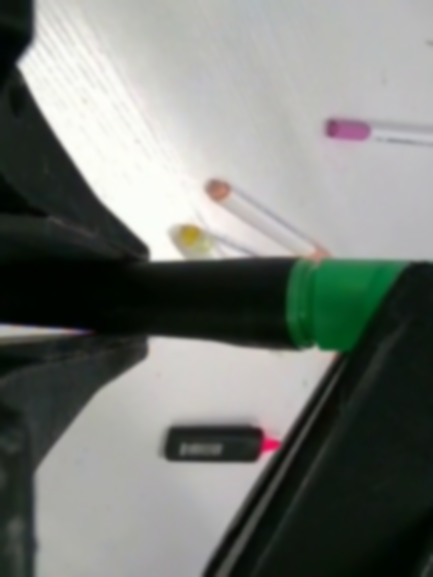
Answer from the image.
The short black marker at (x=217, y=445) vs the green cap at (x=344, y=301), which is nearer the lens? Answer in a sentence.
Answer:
Between the green cap at (x=344, y=301) and the short black marker at (x=217, y=445), the nearer to the camera turns out to be the green cap.
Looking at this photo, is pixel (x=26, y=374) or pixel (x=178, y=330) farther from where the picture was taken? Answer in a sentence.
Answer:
When pixel (x=26, y=374) and pixel (x=178, y=330) are compared by camera distance, the farther is pixel (x=178, y=330).
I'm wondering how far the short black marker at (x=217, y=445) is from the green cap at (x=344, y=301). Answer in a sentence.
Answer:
The distance from the green cap at (x=344, y=301) to the short black marker at (x=217, y=445) is 34.6 cm.
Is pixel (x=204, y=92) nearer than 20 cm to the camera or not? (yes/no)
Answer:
no
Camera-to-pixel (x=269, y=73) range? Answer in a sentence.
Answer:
The estimated depth of pixel (x=269, y=73) from the camera is 40.3 cm.
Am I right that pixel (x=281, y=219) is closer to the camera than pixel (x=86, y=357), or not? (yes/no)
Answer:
no
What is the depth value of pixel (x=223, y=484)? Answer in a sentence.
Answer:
The z-distance from the camera to pixel (x=223, y=484) is 46.4 cm.
